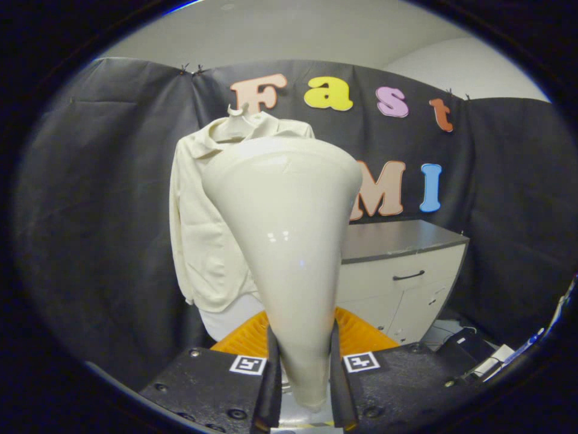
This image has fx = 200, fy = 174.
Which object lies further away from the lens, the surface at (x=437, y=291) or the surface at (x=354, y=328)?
The surface at (x=437, y=291).
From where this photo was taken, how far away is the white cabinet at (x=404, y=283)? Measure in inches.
19.1 inches.
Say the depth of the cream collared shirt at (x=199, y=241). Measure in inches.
19.5 inches.
